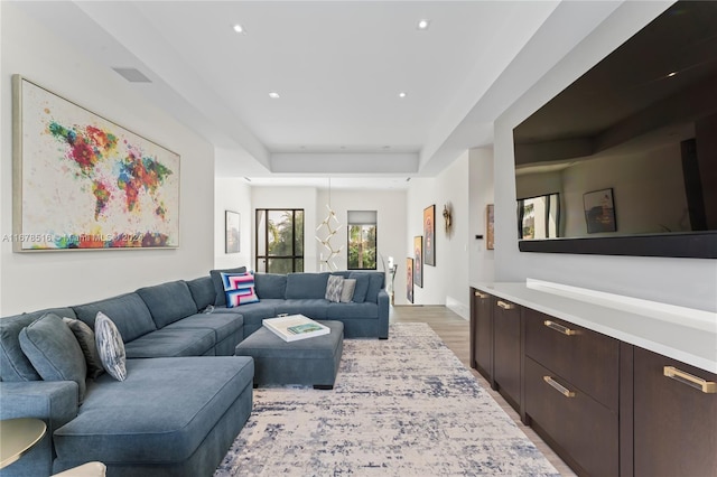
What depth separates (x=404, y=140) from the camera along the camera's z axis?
5219mm

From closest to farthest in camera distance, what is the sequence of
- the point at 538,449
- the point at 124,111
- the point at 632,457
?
the point at 632,457 → the point at 538,449 → the point at 124,111

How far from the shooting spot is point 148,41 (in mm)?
2416

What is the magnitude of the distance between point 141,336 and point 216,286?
1.48 m

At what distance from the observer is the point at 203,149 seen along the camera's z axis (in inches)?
172

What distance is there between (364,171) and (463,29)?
3.62 metres

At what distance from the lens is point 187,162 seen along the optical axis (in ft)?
13.1

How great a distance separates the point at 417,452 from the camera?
71.7 inches

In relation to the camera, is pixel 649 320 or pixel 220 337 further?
pixel 220 337

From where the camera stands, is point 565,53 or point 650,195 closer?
point 650,195

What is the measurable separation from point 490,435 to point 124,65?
3751mm

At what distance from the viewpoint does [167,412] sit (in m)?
1.47

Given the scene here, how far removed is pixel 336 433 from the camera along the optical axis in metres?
2.00

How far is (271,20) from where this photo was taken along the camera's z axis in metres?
2.35

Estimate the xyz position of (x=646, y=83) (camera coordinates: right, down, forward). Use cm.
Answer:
(146, -78, 158)

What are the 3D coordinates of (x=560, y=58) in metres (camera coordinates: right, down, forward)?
(1.48, -1.31, 2.28)

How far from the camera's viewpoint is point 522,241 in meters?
2.83

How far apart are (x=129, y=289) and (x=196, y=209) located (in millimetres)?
1545

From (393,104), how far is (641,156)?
2724 millimetres

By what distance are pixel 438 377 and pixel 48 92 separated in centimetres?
364

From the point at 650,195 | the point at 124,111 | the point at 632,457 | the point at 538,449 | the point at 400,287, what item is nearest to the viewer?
the point at 632,457

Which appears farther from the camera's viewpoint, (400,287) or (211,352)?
(400,287)

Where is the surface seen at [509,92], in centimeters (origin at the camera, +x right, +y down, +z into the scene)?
(133, -129, 276)
